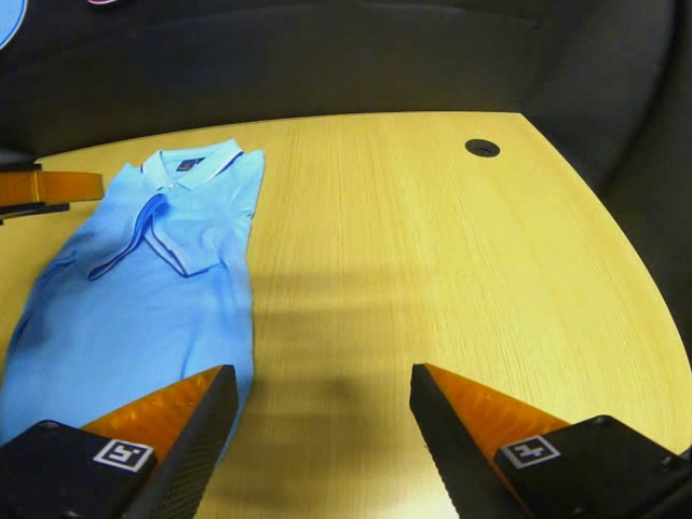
[request] Give the depth of the table at 447,277 relative to the camera. Measure in millimeters.
[reply] 333 mm.
[request] What's the camera's distance to the spot at pixel 324,311, in millimeters?
[reply] 316 mm.
[request] Camera-to-spot at pixel 105,146 range, in millimeters?
[reply] 578 mm.
[request] So how far away from us is the shirt at 135,309 in this picture, in millimeters?
[reply] 315 mm.
